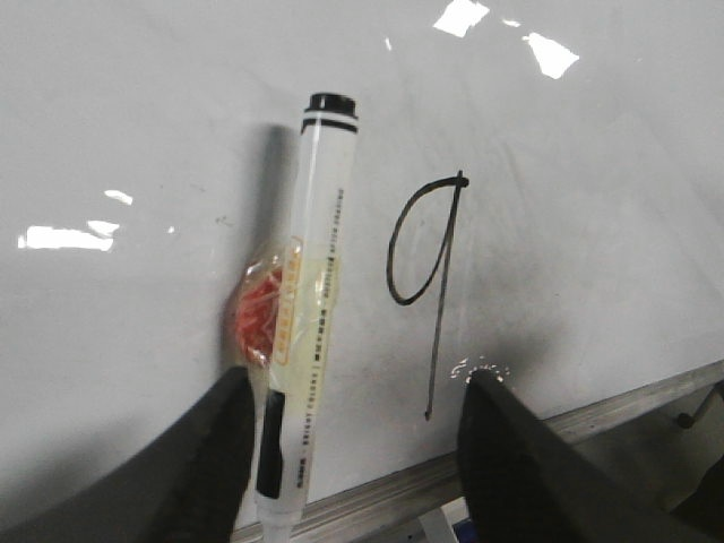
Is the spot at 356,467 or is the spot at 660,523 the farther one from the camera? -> The spot at 356,467
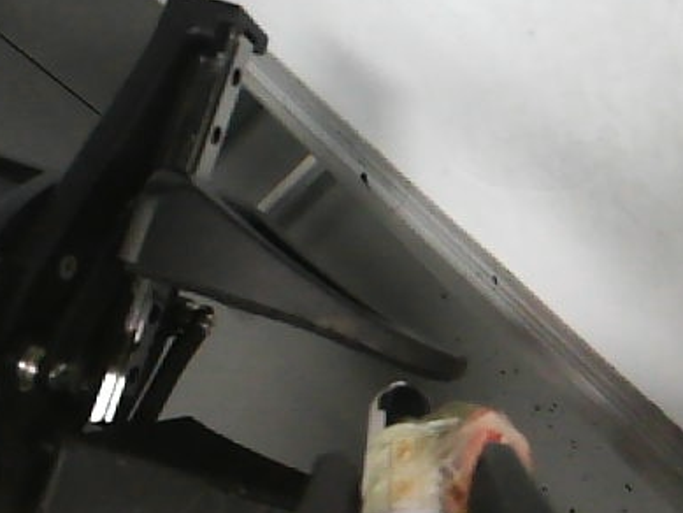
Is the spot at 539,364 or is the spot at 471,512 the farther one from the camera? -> The spot at 539,364
